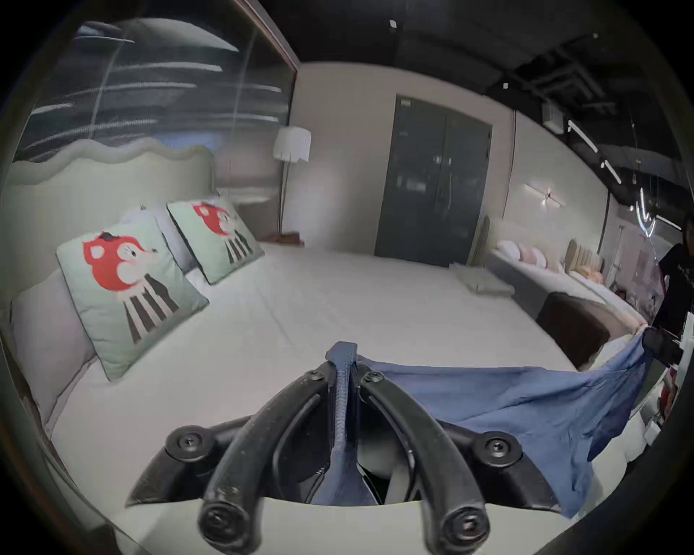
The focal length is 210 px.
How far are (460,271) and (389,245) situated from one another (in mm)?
1729

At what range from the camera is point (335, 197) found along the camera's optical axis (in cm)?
257.8

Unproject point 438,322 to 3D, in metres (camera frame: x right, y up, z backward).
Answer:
(0.324, -0.164, -0.676)

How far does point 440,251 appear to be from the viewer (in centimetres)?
278.7

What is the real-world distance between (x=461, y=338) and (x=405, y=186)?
93.01 inches

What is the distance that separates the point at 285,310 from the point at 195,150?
3.900 feet

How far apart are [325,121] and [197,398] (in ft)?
9.67

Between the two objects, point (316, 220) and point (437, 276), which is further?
point (316, 220)

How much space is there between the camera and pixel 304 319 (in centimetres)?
60.9

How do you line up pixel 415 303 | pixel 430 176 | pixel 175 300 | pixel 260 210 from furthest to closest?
pixel 430 176 > pixel 260 210 > pixel 415 303 > pixel 175 300

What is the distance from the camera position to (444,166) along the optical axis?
7.573 ft

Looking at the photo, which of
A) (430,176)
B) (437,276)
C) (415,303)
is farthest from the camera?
(430,176)

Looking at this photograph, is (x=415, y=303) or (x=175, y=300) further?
(x=415, y=303)

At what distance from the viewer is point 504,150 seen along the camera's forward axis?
2056 mm

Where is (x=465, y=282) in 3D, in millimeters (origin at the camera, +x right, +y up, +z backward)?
(652, -28, -1016)

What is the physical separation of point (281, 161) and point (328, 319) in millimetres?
2424

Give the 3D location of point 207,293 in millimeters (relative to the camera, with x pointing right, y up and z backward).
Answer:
(-516, -61, -644)

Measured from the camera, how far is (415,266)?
119.8cm

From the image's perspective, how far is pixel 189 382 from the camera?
32.4 cm

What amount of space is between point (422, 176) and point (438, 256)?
45.45 inches

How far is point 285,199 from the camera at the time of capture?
2.61 metres

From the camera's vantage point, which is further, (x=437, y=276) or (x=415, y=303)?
(x=437, y=276)

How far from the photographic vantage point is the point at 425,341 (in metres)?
0.57
